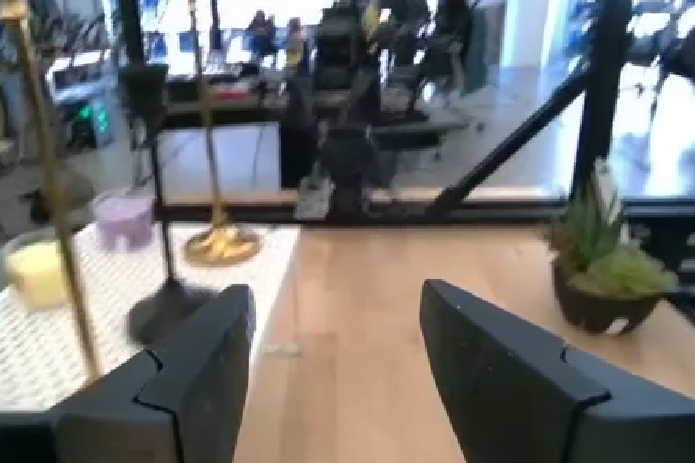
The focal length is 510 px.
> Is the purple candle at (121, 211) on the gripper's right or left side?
The purple candle at (121, 211)? left.
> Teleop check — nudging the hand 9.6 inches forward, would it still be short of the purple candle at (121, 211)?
Yes
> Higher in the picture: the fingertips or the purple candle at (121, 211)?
The purple candle at (121, 211) is higher in the picture.
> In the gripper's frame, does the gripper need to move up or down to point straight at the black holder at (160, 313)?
To aim directly at the black holder at (160, 313), the end effector must shift, in its own frame, down.
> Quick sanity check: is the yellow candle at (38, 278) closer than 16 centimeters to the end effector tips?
No
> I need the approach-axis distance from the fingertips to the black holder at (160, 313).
19.1 centimeters.
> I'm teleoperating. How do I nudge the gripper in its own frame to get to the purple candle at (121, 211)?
The hand-frame displacement from the fingertips to the purple candle at (121, 211) is 15.7 centimeters left, 9.9 centimeters down and 32.8 centimeters forward.
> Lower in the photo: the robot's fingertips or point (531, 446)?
In the photo, point (531, 446) appears lower than the robot's fingertips.
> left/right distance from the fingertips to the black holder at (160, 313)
About 9.2 centimeters left.
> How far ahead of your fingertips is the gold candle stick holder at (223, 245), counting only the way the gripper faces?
30.2 centimeters in the pointing direction.
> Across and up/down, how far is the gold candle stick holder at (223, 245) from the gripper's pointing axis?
The gripper should go 6.4 centimeters left and 12.1 centimeters down.
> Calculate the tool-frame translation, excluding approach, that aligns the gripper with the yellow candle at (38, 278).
In the gripper's frame, pointing the fingers straight at the yellow candle at (38, 278) calls for a shift of 18.6 centimeters left and 11.2 centimeters down.
